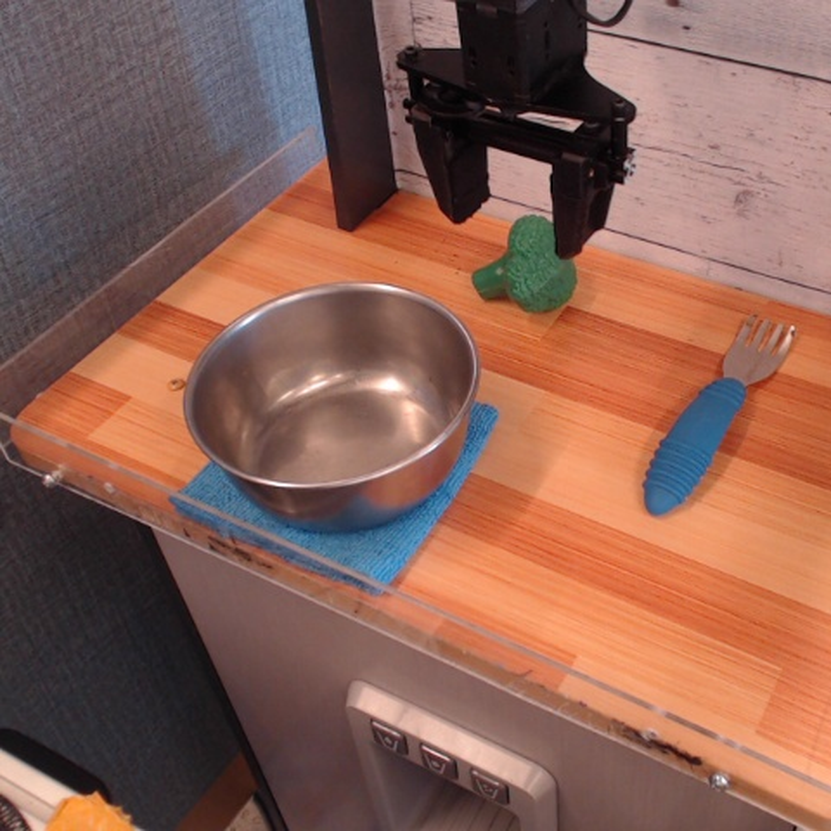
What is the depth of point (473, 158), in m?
0.44
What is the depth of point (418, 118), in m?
0.41
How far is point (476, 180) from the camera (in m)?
0.45
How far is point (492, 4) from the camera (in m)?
0.36
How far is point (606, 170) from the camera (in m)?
0.39
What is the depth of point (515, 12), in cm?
35.9
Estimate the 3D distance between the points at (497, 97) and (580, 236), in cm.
6.2
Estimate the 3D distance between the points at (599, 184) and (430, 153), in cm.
7.2
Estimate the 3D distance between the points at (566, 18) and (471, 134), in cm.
5.9
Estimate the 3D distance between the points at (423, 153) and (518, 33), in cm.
7.7
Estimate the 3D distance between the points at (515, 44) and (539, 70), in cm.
1.8
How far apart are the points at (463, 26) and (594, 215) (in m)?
0.09
